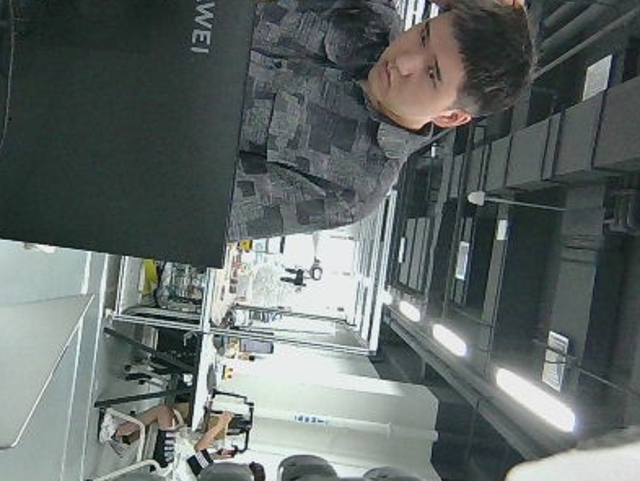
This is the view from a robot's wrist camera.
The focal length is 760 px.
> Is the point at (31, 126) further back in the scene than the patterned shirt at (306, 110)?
no
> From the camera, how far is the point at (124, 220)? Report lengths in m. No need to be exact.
0.78 m
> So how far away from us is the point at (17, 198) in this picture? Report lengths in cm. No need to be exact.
78 cm
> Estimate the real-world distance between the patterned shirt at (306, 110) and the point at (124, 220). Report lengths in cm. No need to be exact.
42 cm
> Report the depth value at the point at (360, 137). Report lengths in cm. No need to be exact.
112 cm
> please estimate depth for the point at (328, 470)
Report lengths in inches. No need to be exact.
6 in
